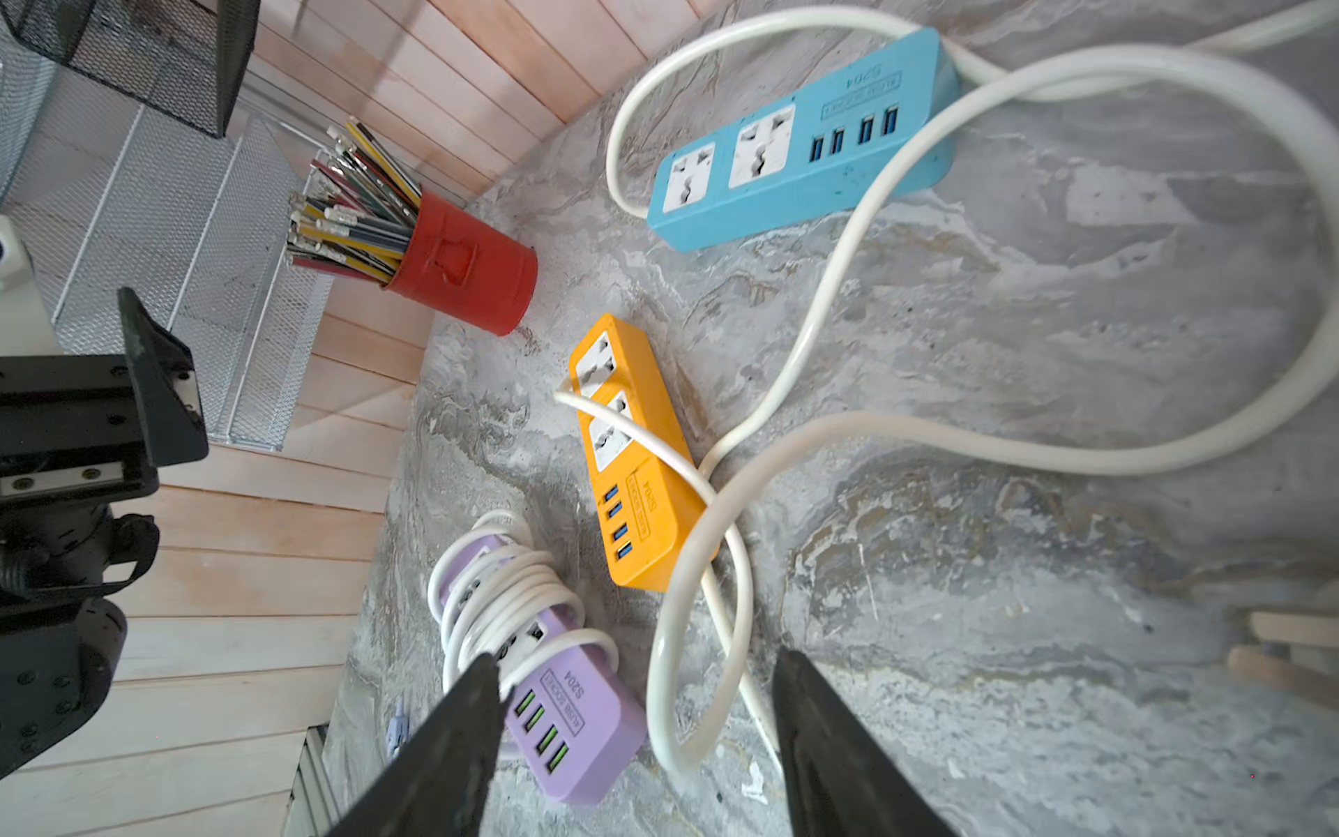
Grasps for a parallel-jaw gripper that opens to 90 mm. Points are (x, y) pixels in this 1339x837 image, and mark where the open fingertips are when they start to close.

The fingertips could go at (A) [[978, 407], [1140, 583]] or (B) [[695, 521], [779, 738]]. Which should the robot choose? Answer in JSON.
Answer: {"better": "B", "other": "slips"}

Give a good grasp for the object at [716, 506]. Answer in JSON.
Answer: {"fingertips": [[704, 494], [792, 677]]}

